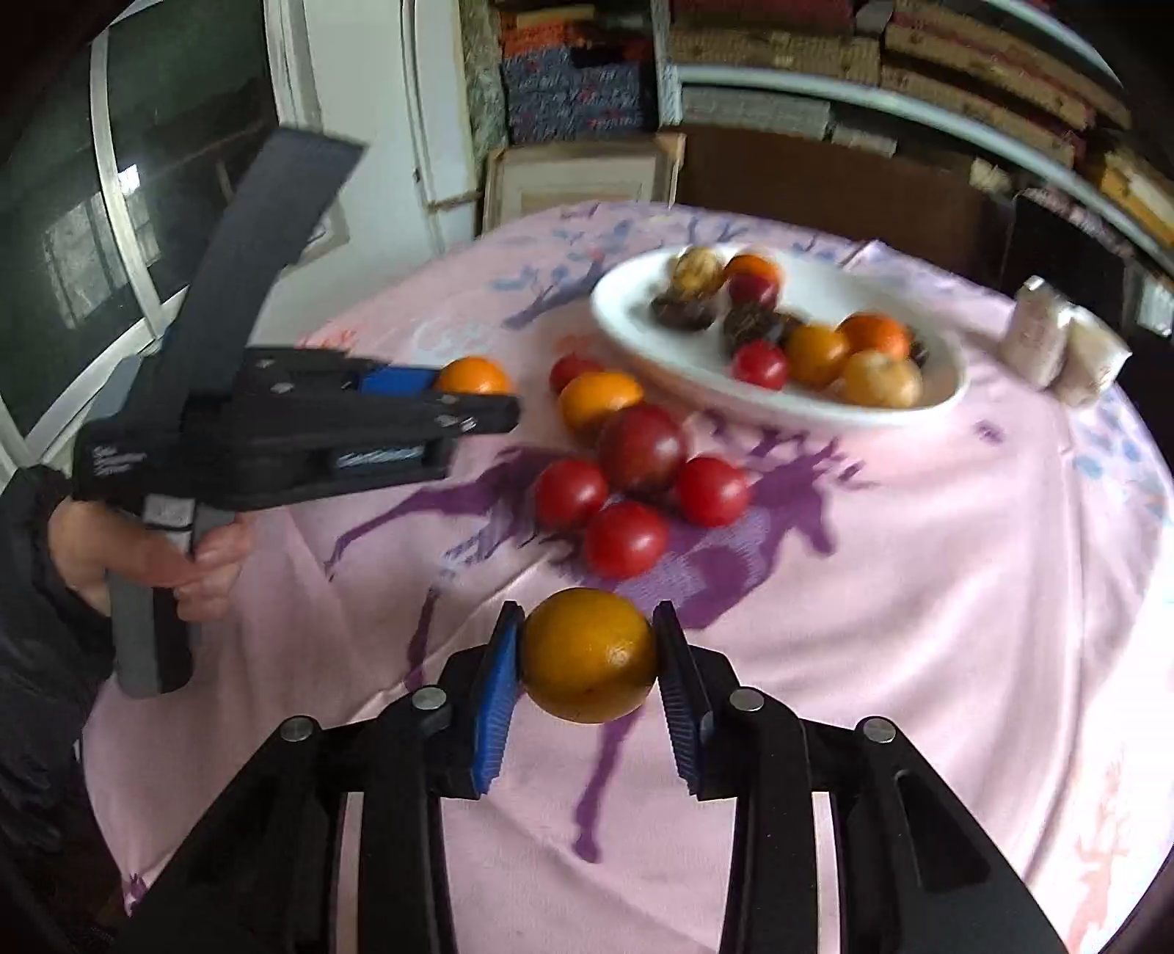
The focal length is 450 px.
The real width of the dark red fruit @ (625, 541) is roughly 1.2 inches.
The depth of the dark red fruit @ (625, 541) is 6.2 inches.
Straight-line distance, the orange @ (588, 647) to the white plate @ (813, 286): 14.0 inches.
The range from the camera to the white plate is 12.4 inches.
